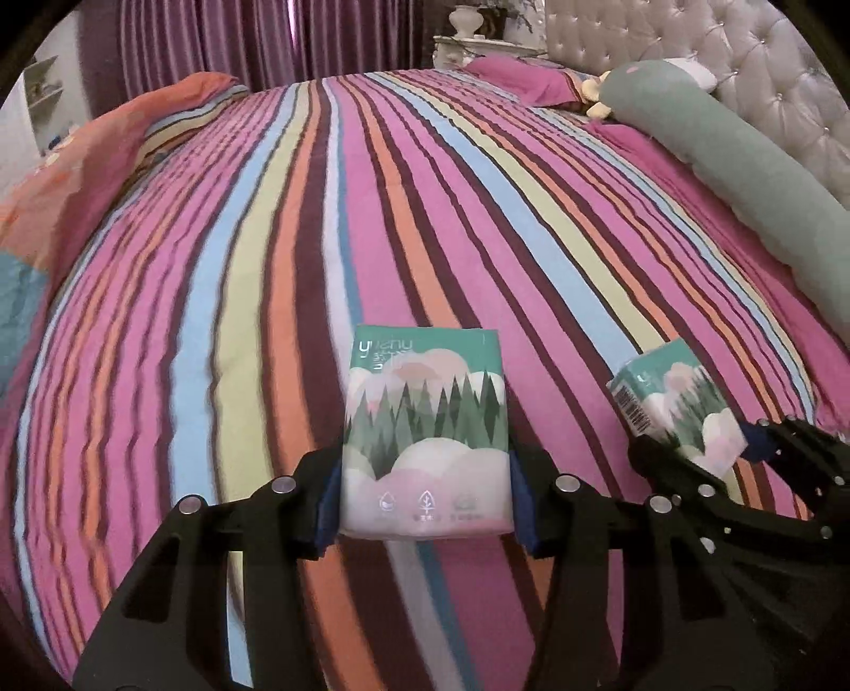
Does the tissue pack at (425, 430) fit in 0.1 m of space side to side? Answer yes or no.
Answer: Yes
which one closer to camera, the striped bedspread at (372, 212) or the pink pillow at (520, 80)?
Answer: striped bedspread
